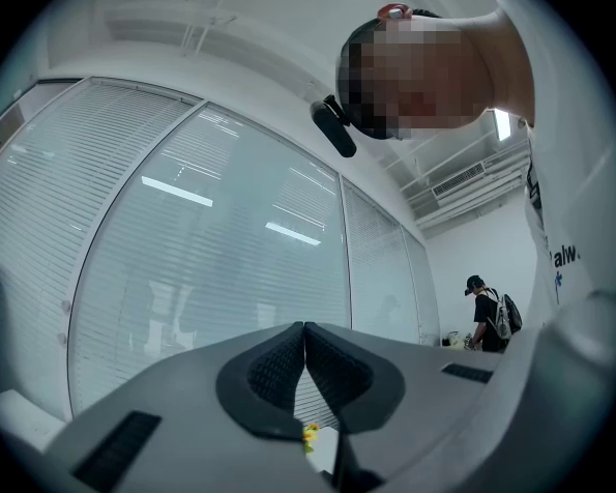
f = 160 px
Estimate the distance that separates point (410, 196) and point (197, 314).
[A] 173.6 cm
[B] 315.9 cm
B
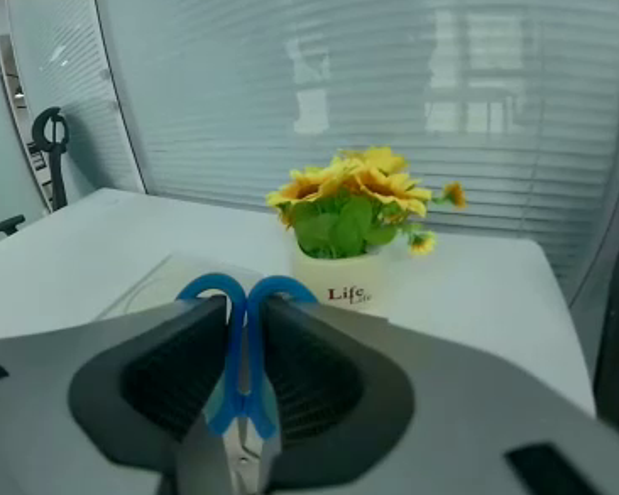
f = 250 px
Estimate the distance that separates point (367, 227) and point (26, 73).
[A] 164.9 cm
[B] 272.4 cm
A
